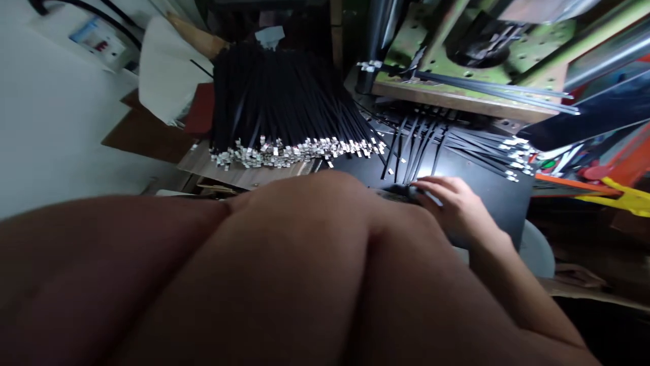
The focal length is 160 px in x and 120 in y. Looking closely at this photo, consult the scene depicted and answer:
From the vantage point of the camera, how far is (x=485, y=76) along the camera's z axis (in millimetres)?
235

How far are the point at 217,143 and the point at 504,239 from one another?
504mm

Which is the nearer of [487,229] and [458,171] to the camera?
[487,229]

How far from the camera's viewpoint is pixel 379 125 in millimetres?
363

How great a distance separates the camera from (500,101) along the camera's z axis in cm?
22.3

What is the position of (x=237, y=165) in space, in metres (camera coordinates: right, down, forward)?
(-0.209, -0.045, 0.349)

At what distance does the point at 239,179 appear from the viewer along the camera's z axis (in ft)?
1.12

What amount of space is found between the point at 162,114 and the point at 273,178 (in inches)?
23.41

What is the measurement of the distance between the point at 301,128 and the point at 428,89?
0.691ft

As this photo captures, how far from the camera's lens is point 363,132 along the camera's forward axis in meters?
0.33

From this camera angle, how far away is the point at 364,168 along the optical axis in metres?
0.34

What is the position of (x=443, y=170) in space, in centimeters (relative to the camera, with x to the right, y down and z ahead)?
(23.6, -2.9, 33.4)

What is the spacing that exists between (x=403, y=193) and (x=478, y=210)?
0.411 ft

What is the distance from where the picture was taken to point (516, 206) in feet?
1.01

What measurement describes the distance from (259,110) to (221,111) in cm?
9.5

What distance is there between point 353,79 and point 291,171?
34.4 cm

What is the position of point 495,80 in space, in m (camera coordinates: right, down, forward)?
(0.241, -0.195, 0.232)

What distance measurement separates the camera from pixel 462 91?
231 mm

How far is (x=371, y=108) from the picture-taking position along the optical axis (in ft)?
1.22
